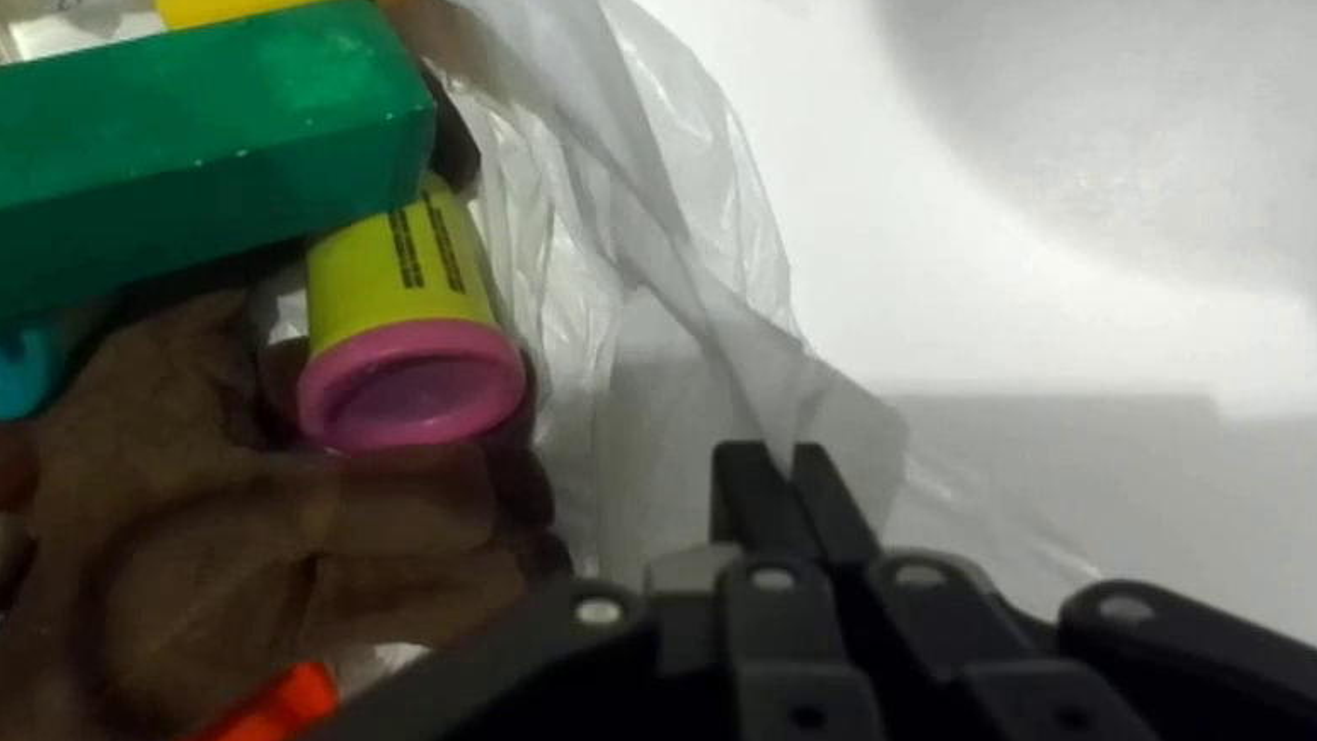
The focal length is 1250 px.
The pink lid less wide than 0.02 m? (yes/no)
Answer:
no
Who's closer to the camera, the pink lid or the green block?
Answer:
the green block
